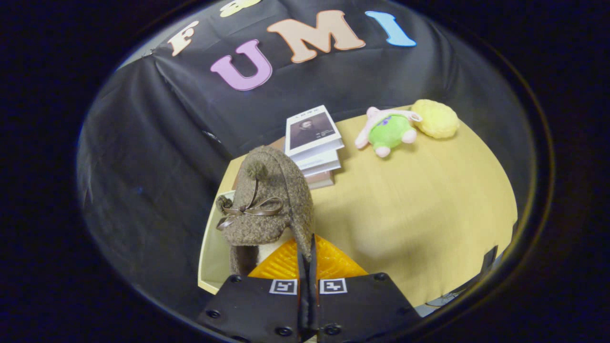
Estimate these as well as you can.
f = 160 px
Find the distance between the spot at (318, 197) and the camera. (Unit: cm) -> 44.2
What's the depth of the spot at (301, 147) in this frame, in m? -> 0.437
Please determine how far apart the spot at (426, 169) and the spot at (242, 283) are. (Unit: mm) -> 472
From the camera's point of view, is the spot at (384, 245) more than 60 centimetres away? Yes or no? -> No.
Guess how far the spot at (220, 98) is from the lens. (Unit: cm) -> 68.2
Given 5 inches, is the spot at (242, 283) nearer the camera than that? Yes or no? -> Yes.
